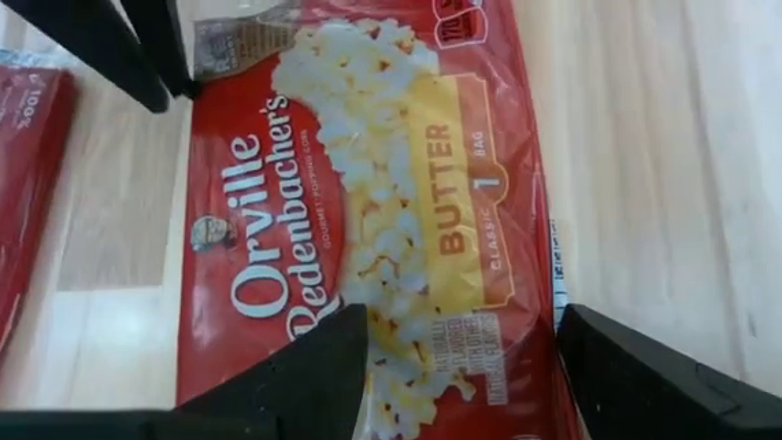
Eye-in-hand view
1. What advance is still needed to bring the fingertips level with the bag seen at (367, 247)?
0.3 in
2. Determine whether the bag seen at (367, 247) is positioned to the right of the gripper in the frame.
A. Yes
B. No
B
